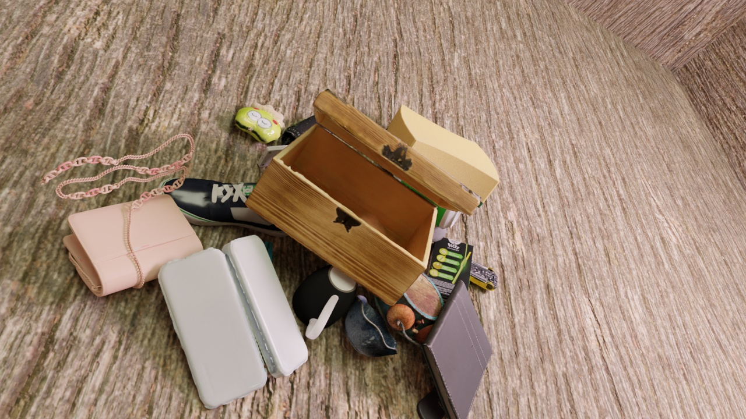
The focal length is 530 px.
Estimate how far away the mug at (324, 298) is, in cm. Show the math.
Edge pixels: (298, 318), (350, 277)
Real size ≈ 10.4 cm
Apparent size = √((350 − 298)² + (318 − 277)²) = 66 px
Depth = focal length × real size / apparent size = 530 × 10.4 / 66 = 83.5 cm
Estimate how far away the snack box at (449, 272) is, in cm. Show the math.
Edge pixels: (444, 238), (444, 301)
Real size ≈ 12.6 cm
Apparent size = 301 − 238 = 63 px
Depth = focal length × real size / apparent size = 530 × 12.6 / 63 = 106.0 cm
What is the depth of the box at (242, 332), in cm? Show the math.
Edge pixels: (207, 248), (259, 389)
Real size ≈ 21.0 cm
Apparent size = √((259 − 207)² + (389 − 248)²) = 150 px
Depth = focal length × real size / apparent size = 530 × 21.0 / 150 = 74.2 cm
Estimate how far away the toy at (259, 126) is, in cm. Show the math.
Edge pixels: (239, 109), (280, 136)
Real size ≈ 9.6 cm
Apparent size = √((280 − 239)² + (136 − 109)²) = 49 px
Depth = focal length × real size / apparent size = 530 × 9.6 / 49 = 103.8 cm
